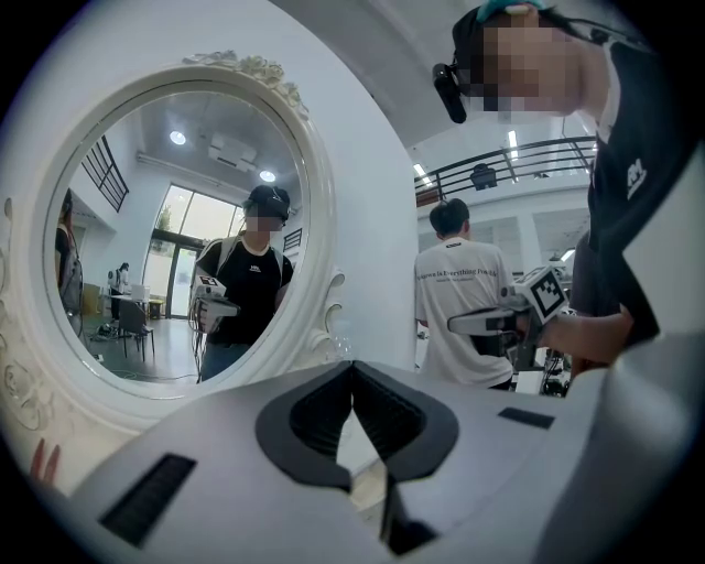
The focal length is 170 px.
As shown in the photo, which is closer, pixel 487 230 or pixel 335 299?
pixel 335 299

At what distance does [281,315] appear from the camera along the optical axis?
0.269 meters

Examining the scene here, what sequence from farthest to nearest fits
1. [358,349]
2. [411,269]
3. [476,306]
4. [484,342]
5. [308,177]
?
[411,269] > [476,306] > [358,349] > [308,177] > [484,342]

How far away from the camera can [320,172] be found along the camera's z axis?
0.309 m

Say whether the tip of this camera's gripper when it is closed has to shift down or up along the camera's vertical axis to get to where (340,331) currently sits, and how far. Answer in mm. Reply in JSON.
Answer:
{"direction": "down", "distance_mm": 31}

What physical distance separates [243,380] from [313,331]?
0.141 m

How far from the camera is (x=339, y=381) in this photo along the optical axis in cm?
9.0

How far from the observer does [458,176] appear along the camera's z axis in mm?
2609

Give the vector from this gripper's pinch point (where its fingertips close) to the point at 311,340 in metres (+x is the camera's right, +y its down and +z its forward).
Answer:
(-0.083, 0.057, 0.177)

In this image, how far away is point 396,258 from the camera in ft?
2.073

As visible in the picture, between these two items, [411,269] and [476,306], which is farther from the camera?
[411,269]

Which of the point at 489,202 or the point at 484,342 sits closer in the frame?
the point at 484,342

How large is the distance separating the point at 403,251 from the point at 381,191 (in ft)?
0.875

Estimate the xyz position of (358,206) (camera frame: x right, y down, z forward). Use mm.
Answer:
(18, -220, 472)

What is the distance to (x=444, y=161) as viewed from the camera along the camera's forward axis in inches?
134.85

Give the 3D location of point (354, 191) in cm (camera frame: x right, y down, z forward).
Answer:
(0.4, -26.6, 46.1)

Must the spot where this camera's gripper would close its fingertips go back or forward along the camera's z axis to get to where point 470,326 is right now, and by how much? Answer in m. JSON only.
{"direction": "forward", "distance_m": 0.112}

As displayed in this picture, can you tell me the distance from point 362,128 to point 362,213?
402 mm

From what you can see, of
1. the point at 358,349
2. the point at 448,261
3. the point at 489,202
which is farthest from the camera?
the point at 489,202

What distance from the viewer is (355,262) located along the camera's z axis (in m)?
0.451

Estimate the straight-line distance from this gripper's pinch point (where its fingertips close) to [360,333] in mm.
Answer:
359

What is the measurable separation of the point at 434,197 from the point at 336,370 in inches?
139.85

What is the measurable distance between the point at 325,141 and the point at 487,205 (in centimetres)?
274.3

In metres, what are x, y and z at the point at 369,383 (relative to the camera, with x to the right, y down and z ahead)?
(0.010, 0.058, 0.084)

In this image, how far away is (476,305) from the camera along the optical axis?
0.534 m

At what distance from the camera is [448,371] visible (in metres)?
0.563

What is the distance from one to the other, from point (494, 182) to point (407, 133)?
2.650m
